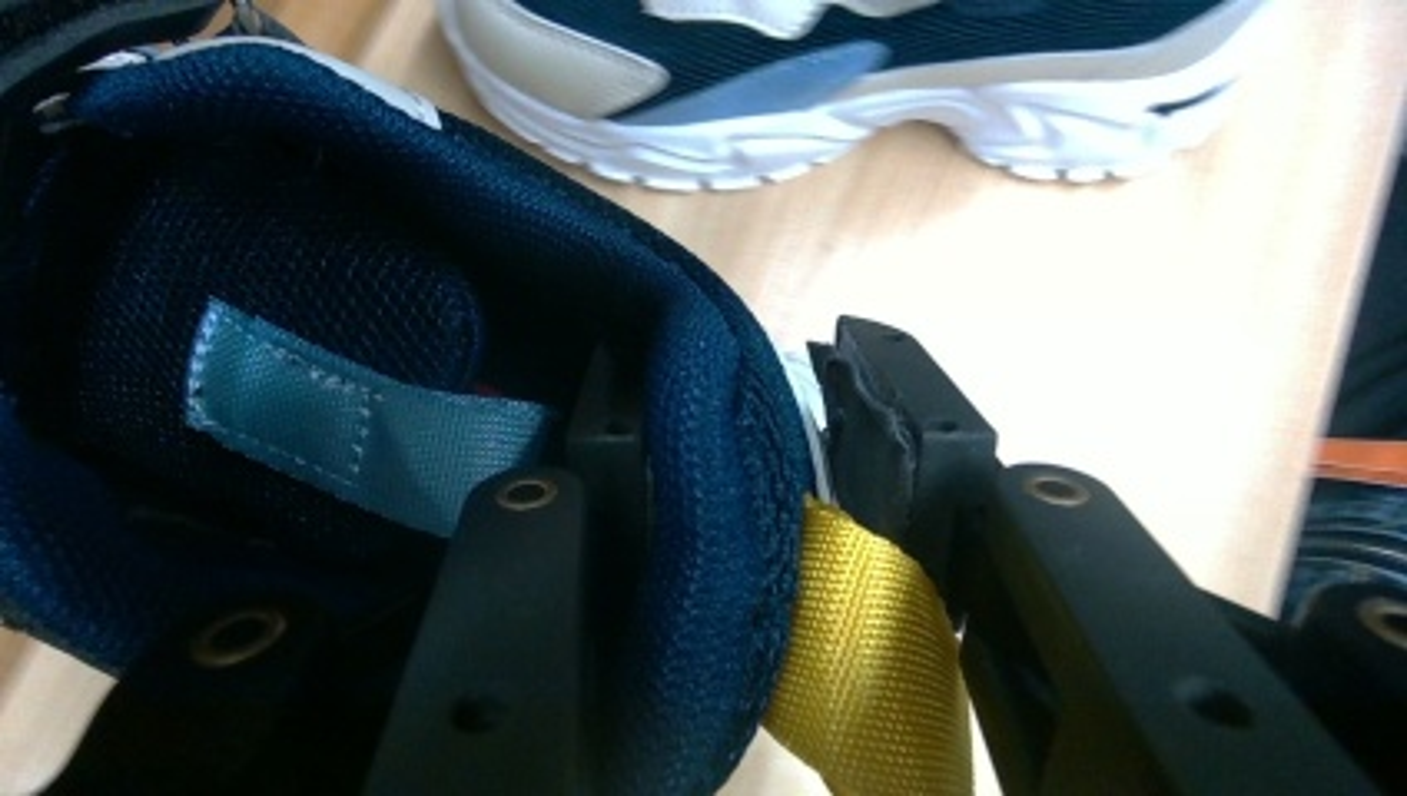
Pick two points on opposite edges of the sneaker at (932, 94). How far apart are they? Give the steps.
True span ≈ 20.3 cm
Edge pixels: (479, 94), (1229, 94)
Span in the image = 1229 - 479 = 750 px
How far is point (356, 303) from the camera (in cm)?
9.9
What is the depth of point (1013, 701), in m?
0.07
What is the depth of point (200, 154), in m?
0.10
